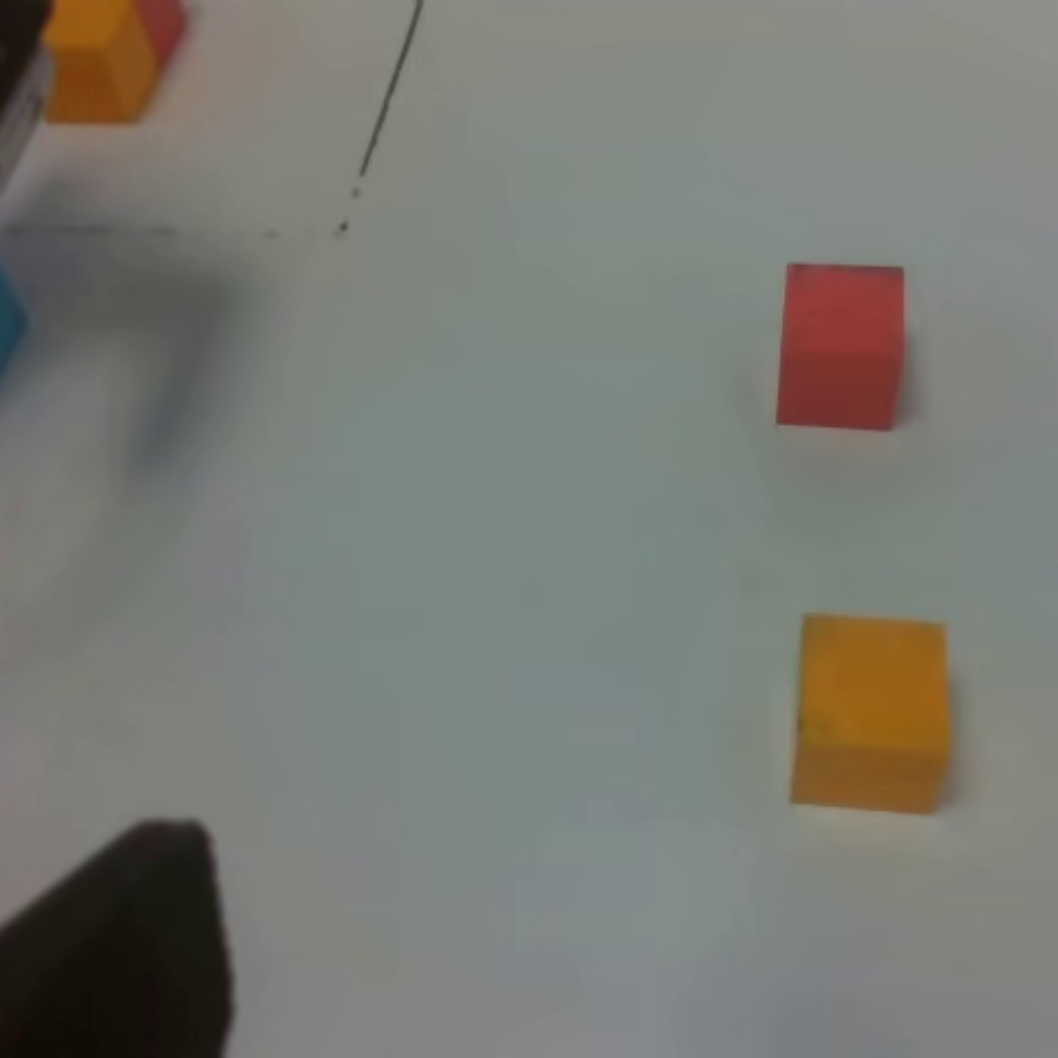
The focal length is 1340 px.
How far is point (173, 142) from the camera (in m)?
0.57
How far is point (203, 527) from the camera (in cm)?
44.0
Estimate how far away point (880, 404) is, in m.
0.46
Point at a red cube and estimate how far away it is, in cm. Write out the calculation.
Position in the image: (840, 340)
Opposite edges: (838, 428), (848, 265)
Span in the image = sqrt((848 - 838)^2 + (428 - 265)^2) = 163 px
Real span ≈ 5.5 cm
Distance = focal length * real span / span in the image = 1340 * 5.5 / 163 = 45.2 cm
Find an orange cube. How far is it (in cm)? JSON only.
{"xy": [873, 710], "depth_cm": 35.7}
